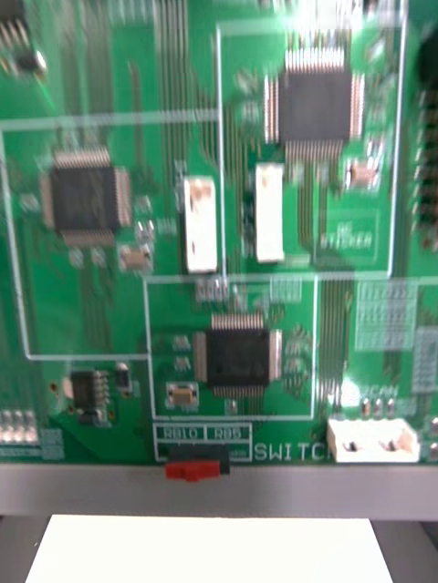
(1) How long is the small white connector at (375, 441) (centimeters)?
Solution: 1.3
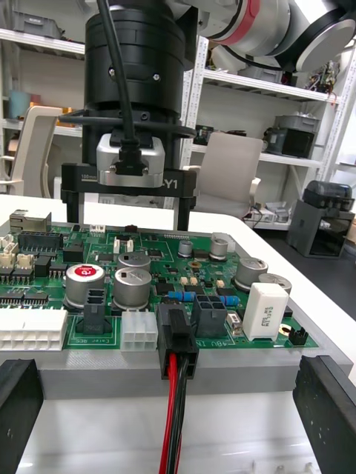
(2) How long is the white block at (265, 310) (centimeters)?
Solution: 2.6
